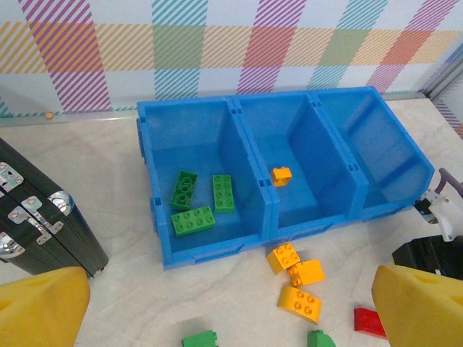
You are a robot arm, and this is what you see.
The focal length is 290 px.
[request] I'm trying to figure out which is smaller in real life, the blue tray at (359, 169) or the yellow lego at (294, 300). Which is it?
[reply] the yellow lego
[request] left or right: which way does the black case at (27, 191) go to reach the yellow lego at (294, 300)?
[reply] right
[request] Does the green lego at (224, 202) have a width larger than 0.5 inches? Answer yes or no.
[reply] yes
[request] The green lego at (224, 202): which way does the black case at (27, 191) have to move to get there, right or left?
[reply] right
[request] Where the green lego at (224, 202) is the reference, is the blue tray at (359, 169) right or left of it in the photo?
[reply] right
